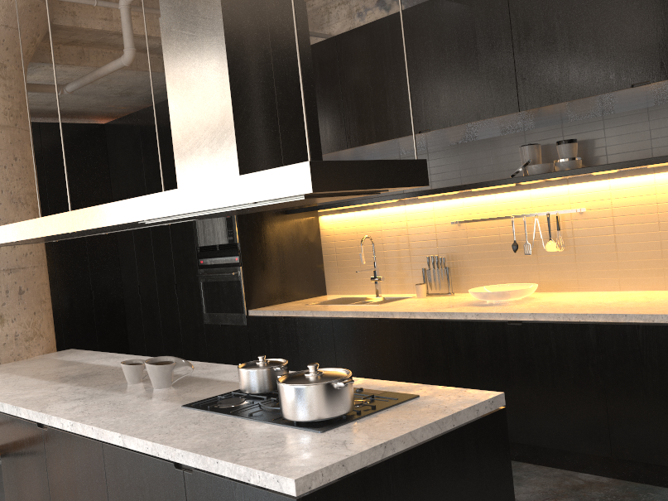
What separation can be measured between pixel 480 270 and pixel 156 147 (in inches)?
137

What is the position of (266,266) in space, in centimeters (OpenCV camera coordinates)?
(-62, 14, 674)

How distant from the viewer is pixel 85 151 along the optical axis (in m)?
7.88

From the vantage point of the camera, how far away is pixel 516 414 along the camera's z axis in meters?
4.65

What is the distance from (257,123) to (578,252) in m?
3.52

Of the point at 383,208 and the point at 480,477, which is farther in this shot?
the point at 383,208

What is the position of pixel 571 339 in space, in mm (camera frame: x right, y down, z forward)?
(1391, 519, 4335)

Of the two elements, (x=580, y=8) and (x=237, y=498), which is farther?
(x=580, y=8)

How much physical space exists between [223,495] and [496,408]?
3.28 feet

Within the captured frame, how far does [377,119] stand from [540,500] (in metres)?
2.71

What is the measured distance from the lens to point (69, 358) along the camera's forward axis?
4.63 meters

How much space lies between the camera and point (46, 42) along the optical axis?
5821 mm

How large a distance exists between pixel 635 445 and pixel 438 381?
1.36 meters

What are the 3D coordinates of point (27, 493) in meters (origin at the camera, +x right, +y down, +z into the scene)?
(-1.37, 1.09, 3.28)

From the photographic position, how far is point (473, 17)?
459 centimetres

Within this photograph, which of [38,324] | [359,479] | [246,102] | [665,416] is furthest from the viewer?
[38,324]

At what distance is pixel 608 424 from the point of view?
4.22m

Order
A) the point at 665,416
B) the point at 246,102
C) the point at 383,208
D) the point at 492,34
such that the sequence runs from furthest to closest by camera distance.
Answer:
the point at 383,208 → the point at 492,34 → the point at 665,416 → the point at 246,102

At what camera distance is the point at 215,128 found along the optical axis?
2.50 meters

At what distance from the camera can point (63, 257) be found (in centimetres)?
765

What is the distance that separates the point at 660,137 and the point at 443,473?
3.39 m

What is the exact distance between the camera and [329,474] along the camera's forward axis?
2011mm
